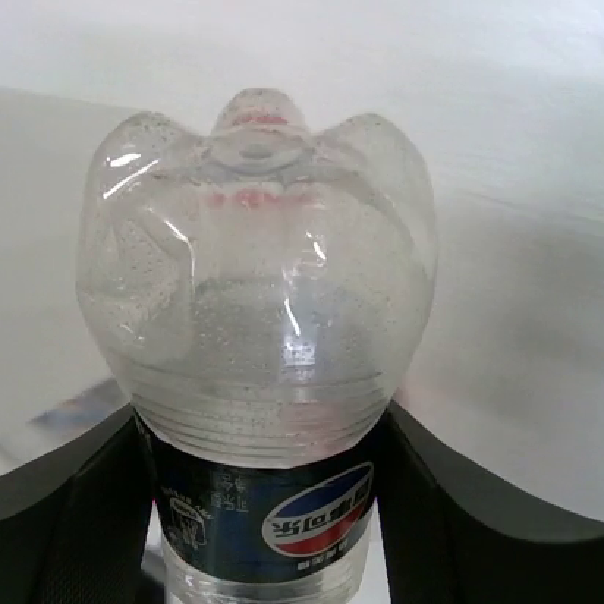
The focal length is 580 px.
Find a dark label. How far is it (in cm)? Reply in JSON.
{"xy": [245, 525], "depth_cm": 11.0}
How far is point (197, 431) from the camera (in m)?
0.105
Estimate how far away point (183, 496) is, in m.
0.112
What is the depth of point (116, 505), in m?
0.106
